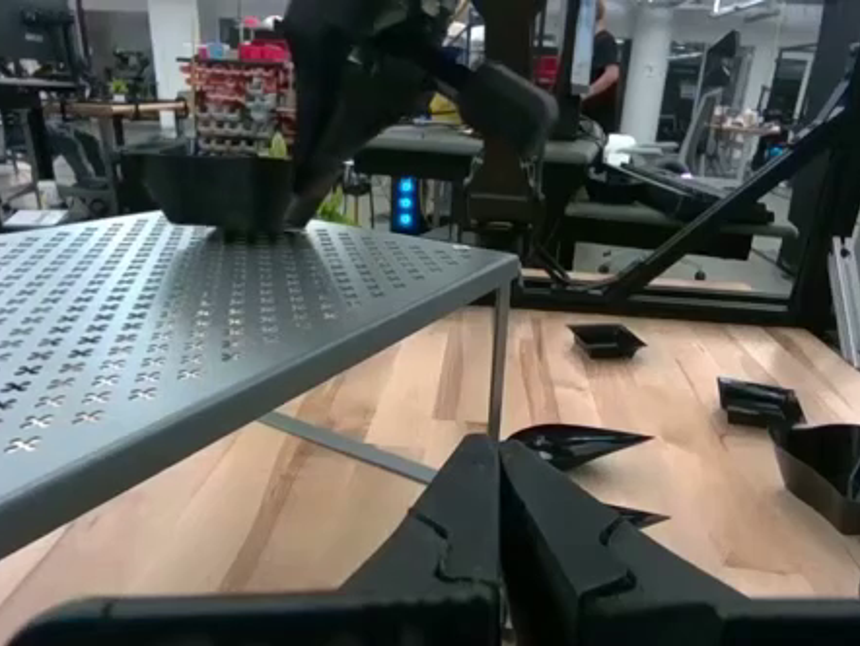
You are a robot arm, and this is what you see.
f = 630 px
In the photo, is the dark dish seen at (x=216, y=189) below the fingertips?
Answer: no
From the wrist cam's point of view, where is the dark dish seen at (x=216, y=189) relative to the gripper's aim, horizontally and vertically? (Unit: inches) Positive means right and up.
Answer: -5.2, 1.0
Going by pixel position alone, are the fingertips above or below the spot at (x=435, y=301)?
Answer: below
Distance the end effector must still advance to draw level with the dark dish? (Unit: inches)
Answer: 9.6
